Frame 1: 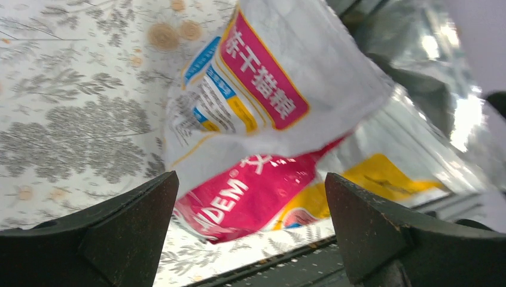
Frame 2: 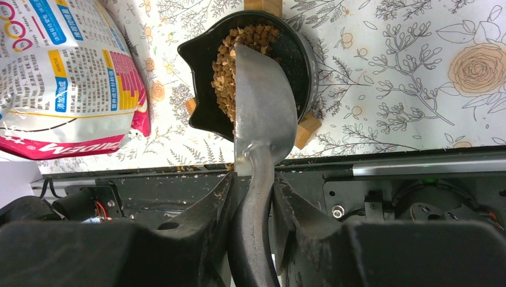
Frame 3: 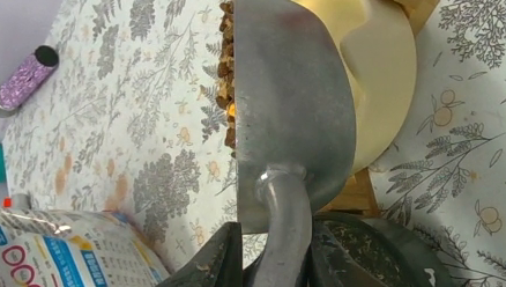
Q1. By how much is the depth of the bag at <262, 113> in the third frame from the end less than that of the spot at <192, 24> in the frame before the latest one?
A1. 0.138 m

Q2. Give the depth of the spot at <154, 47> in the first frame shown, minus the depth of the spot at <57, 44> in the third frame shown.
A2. -0.440 m

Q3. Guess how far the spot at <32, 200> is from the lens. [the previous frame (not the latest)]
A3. Roughly 0.460 m

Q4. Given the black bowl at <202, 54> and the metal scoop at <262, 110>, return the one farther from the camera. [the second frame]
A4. The black bowl

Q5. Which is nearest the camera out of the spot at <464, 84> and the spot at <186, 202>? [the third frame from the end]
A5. The spot at <464, 84>

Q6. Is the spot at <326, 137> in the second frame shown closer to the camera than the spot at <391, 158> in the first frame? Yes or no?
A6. No

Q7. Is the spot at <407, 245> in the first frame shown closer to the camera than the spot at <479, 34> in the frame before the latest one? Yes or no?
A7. Yes

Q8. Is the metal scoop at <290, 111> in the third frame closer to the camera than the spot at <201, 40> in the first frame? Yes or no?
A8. Yes

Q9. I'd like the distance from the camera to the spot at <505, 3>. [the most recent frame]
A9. Roughly 0.255 m

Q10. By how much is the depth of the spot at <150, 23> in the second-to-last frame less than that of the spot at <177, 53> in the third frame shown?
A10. 0.157 m

